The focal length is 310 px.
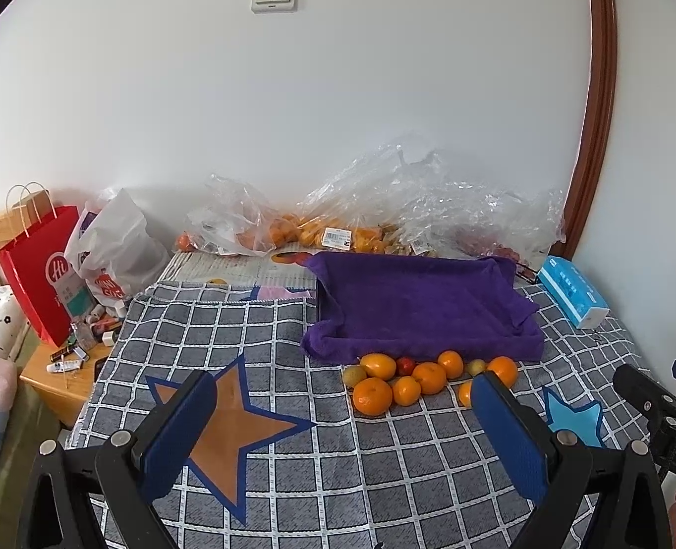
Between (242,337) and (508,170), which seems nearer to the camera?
(242,337)

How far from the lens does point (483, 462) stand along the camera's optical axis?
24.0cm

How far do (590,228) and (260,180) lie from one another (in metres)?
0.83

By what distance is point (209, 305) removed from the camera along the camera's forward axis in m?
0.42

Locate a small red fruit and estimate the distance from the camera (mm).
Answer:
[405, 365], 336 mm

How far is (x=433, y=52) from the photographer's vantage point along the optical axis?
18.61 inches

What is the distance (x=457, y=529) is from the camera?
185 millimetres

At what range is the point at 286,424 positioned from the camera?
10.91 inches

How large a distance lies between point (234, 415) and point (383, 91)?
1.950 ft

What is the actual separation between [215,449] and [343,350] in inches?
7.06

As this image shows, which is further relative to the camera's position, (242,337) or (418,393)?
(242,337)

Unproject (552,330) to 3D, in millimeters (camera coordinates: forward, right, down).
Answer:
(417, 363, 92)

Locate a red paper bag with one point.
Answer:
(40,274)

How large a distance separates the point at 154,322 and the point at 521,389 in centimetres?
50.4

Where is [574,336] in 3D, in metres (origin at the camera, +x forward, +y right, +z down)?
(0.397, 0.401, 0.101)

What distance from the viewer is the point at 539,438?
0.06 metres

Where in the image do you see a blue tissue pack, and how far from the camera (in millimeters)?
(572,296), 433 millimeters

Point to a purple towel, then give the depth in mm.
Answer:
[419, 308], 447 mm

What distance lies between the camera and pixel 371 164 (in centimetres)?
52.6

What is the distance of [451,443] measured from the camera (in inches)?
10.38

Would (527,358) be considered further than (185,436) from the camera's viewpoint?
Yes

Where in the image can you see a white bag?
(112, 249)
